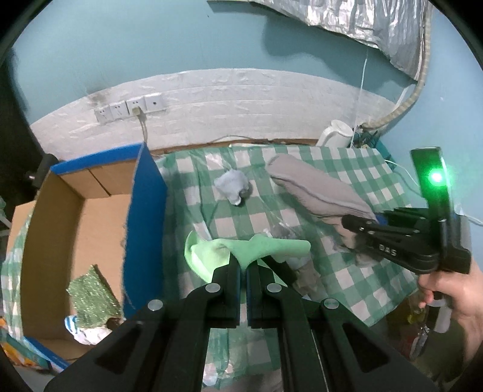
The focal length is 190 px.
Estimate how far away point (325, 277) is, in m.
0.27
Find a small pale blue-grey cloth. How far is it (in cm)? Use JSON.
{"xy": [232, 186], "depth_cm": 28.4}
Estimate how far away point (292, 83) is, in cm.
65.5
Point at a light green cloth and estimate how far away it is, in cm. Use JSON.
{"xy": [257, 248], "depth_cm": 10.8}
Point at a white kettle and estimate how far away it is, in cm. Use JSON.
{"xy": [336, 136], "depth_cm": 70.7}
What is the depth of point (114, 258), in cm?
24.1
